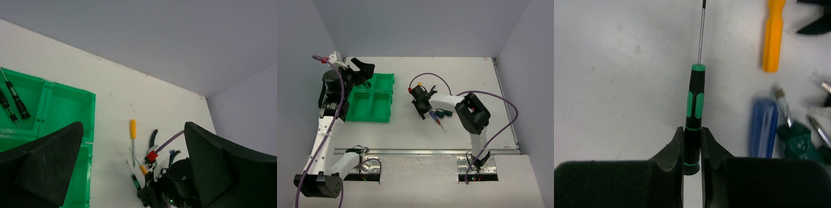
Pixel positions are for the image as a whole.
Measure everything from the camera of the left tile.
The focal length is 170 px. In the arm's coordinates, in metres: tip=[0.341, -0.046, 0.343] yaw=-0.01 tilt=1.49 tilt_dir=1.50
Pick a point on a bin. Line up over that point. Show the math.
Bin: at (65, 108)
Spot straight below the gripper: (51, 181)
Gap right in the image: about -0.015 m, ignoring height (the point only appears right of the landing spot because of the viewpoint)
Gap up in the image: about 0.191 m
Image right, in the arm's axes = (cos(yaw), sin(yaw)) = (cos(-0.01), sin(-0.01)) = (1.000, -0.010)
Image up, in the arm's axes = (-sin(yaw), cos(yaw)) = (0.010, 1.000)
Move = gap right * image right + gap up * image up = -0.015 * (1.000, -0.010) + 0.191 * (0.010, 1.000) = (-0.013, 0.191) m
Target = tip + move = (0.341, -0.046) + (-0.013, 0.191) = (0.328, 0.145) m
Length of the move = sqrt((-0.013)^2 + 0.191^2) = 0.191 m
Lined up already (within 0.02 m)? 0.191 >= 0.02, so no
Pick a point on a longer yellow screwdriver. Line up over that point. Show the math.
Longer yellow screwdriver: at (133, 130)
Spot straight below the gripper: (51, 181)
Gap right in the image: about 0.212 m
Gap up in the image: about 0.182 m
Image right, in the arm's axes = (cos(yaw), sin(yaw)) = (cos(-0.01), sin(-0.01)) = (1.000, -0.010)
Image up, in the arm's axes = (-sin(yaw), cos(yaw)) = (0.010, 1.000)
Move = gap right * image right + gap up * image up = 0.212 * (1.000, -0.010) + 0.182 * (0.010, 1.000) = (0.214, 0.180) m
Target = tip + move = (0.341, -0.046) + (0.214, 0.180) = (0.555, 0.134) m
Length of the move = sqrt(0.214^2 + 0.180^2) = 0.280 m
Lined up already (within 0.02 m)? 0.280 >= 0.02, so no
